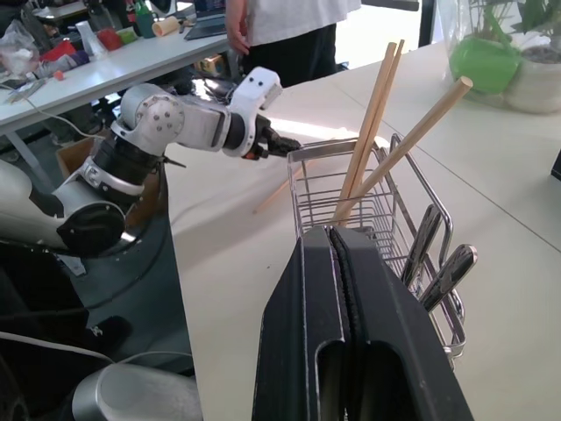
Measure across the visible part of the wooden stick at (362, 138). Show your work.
Physical size: about 14.3 cm
Edge pixels: (343, 199), (393, 43)
Size in the image = sqrt((393 - 343)^2 + (199 - 43)^2) = 164 px
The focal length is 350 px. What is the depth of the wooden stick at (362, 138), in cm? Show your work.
Distance = focal length * physical size / size in the image = 350 * 14.3 / 164 = 30.5 cm
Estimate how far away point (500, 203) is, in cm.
43.6
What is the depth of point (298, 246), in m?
0.08
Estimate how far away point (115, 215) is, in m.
0.37
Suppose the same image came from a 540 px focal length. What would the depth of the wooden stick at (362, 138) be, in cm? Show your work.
Distance = focal length * physical size / size in the image = 540 * 14.3 / 164 = 47.1 cm
